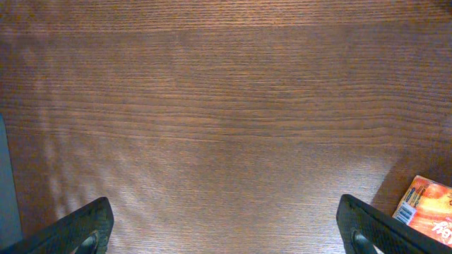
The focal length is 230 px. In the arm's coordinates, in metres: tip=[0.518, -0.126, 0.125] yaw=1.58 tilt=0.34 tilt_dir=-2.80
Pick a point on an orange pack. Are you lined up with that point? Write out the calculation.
Orange pack: pixel (424, 207)
Going straight down, the gripper lands at: (241, 144)
Offset right in the image ≈ 0.155 m
Offset up in the image ≈ -0.043 m
Image right, in the arm's axes = (cos(yaw), sin(yaw)) = (cos(1.58), sin(1.58)) = (-0.009, 1.000)
Image up, in the arm's axes = (-sin(yaw), cos(yaw)) = (-1.000, -0.009)
Move = offset right × image right + offset up × image up = 0.155 × (-0.009, 1.000) + (-0.043) × (-1.000, -0.009) = (0.042, 0.155) m
Goal = tip + move = (0.518, -0.126) + (0.042, 0.155) = (0.560, 0.029) m
Distance to move = √(0.042² + 0.155²) = 0.161 m
Lined up (within 0.02 m)? 0.161 ≥ 0.02, so no
